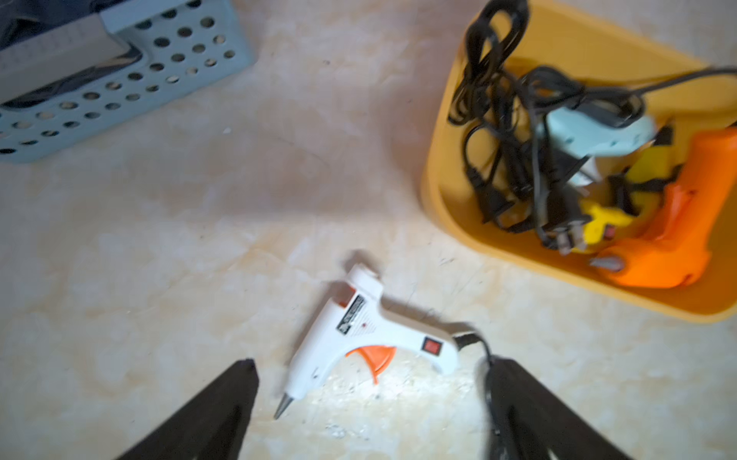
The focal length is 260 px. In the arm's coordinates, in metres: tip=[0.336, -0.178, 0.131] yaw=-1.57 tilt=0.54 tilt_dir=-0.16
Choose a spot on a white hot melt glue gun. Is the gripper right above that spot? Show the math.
White hot melt glue gun: pixel (354, 326)
Where the gripper would land: (359, 306)
Offset right in the picture ≈ -0.004 m
Offset up in the picture ≈ -0.014 m
Picture right, in the arm's axes = (cos(yaw), sin(yaw)) = (cos(-1.57), sin(-1.57)) = (0.001, -1.000)
Picture up, in the arm's axes = (-sin(yaw), cos(yaw)) = (1.000, 0.001)
Move = offset right * picture right + offset up * picture up = -0.004 * (0.001, -1.000) + (-0.014) * (1.000, 0.001) = (-0.014, 0.004) m
Goal = tip + move = (0.336, -0.178) + (-0.014, 0.004) = (0.322, -0.174) m
Distance to move = sqrt((-0.014)^2 + 0.004^2) = 0.015 m
Lined up (within 0.02 m)? 0.015 < 0.02, so yes
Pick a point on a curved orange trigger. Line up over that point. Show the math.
Curved orange trigger: pixel (377, 355)
Where the gripper would land: (359, 306)
Offset right in the picture ≈ 0.015 m
Offset up in the picture ≈ -0.039 m
Picture right, in the arm's axes = (cos(yaw), sin(yaw)) = (cos(-1.57), sin(-1.57)) = (0.001, -1.000)
Picture up, in the arm's axes = (-sin(yaw), cos(yaw)) = (1.000, 0.001)
Move = offset right * picture right + offset up * picture up = 0.015 * (0.001, -1.000) + (-0.039) * (1.000, 0.001) = (-0.039, -0.015) m
Goal = tip + move = (0.336, -0.178) + (-0.039, -0.015) = (0.297, -0.193) m
Distance to move = sqrt((-0.039)^2 + (-0.015)^2) = 0.042 m
Lined up before the move (within 0.02 m)? 0.042 >= 0.02, so no
